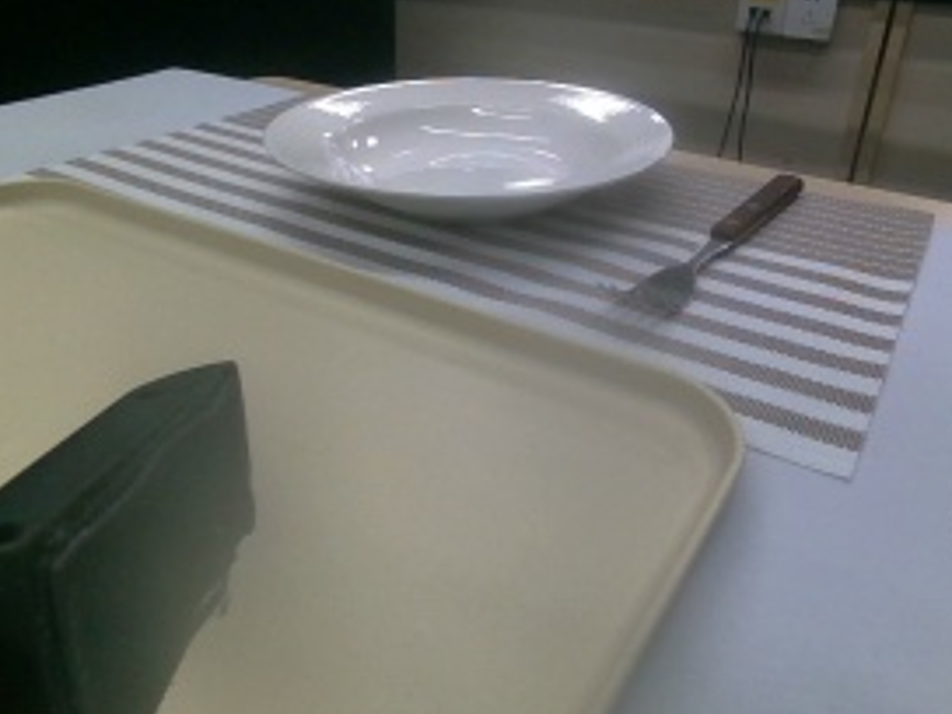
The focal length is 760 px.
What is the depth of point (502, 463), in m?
0.220
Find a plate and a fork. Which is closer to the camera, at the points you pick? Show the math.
Plate: pixel (470, 141), depth ≈ 46.0 cm
Fork: pixel (715, 243), depth ≈ 35.7 cm
Comparison: 35.7 < 46.0
Closer: fork
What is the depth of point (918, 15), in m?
1.302
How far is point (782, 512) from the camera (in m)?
0.211
